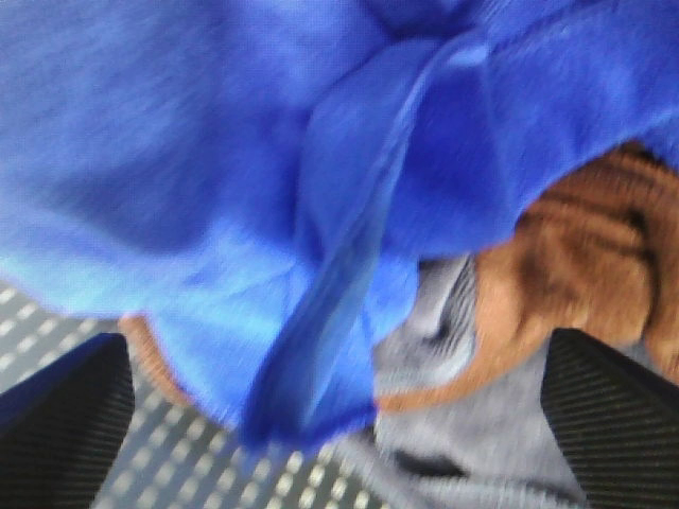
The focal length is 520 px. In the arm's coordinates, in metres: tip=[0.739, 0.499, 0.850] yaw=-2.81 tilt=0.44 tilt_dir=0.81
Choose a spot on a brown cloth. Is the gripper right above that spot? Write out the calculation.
Brown cloth: at (578, 265)
Where the gripper would land: (337, 368)
Error right in the image ≈ 0.051 m
Error up in the image ≈ 0.000 m
Image right, in the arm's axes = (cos(yaw), sin(yaw)) = (cos(-2.81), sin(-2.81)) = (-0.946, -0.326)
Image up, in the arm's axes = (-sin(yaw), cos(yaw)) = (0.326, -0.946)
Move = error right · image right + error up · image up = 0.051 · (-0.946, -0.326) + 0.000 · (0.326, -0.946) = (-0.048, -0.017) m
Target = tip + move = (0.739, 0.499) + (-0.048, -0.017) = (0.691, 0.482) m
Distance to move = √((-0.048)² + (-0.017)²) = 0.051 m
Lined up (within 0.02 m)? 0.051 ≥ 0.02, so no
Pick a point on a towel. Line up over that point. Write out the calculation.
Towel: at (212, 159)
Where the gripper would land: (337, 368)
Error right in the image ≈ -0.047 m
Error up in the image ≈ 0.033 m
Image right, in the arm's axes = (cos(yaw), sin(yaw)) = (cos(-2.81), sin(-2.81)) = (-0.946, -0.326)
Image up, in the arm's axes = (-sin(yaw), cos(yaw)) = (0.326, -0.946)
Move = error right · image right + error up · image up = -0.047 · (-0.946, -0.326) + 0.033 · (0.326, -0.946) = (0.055, -0.016) m
Target = tip + move = (0.739, 0.499) + (0.055, -0.016) = (0.794, 0.483) m
Distance to move = √(0.055² + (-0.016)²) = 0.057 m
Lined up already (within 0.02 m)? 0.057 ≥ 0.02, so no
